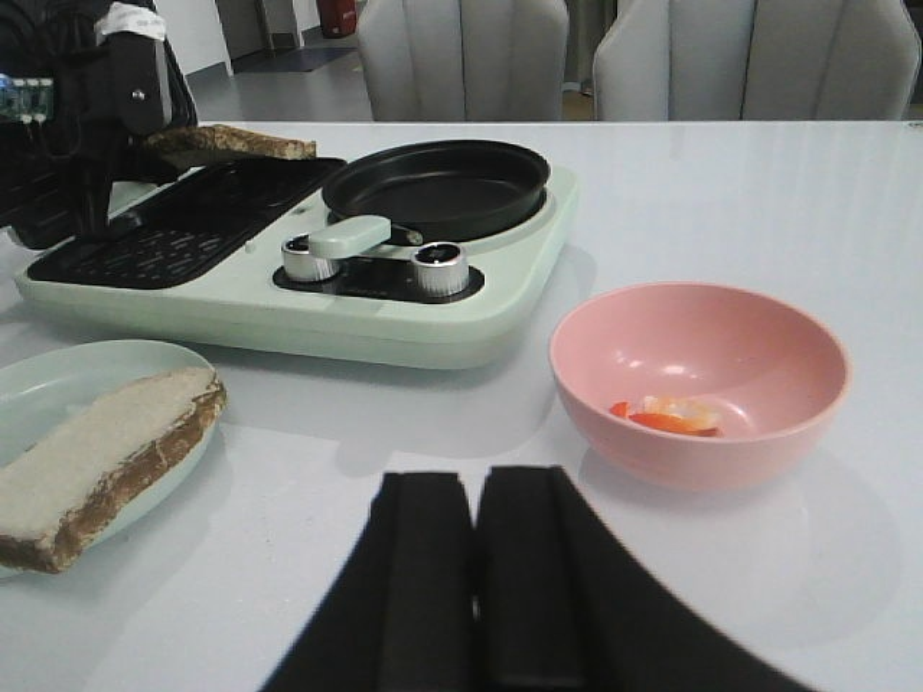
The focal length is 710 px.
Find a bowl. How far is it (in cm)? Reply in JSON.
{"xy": [729, 349], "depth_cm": 37.9}
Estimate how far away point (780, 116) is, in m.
1.173
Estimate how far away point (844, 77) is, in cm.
108.3
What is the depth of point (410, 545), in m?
0.091
